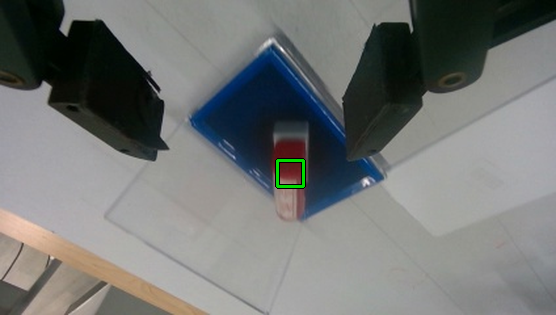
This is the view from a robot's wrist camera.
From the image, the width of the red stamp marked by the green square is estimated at 2.2 cm.
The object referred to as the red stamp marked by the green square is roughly 6.7 cm long.
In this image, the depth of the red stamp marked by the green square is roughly 16.4 cm.
